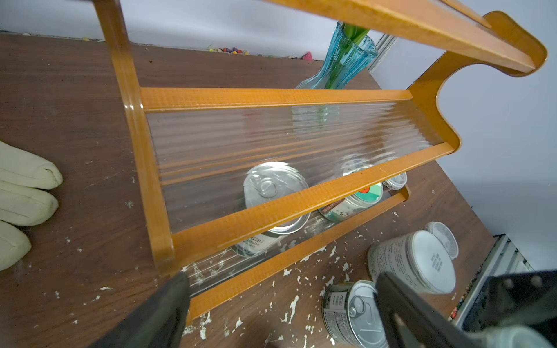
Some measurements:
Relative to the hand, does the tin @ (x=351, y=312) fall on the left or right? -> right
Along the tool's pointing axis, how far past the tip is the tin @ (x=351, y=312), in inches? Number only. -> 3.3
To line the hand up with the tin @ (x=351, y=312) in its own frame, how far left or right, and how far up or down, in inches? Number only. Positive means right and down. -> [3.5, 6.9]
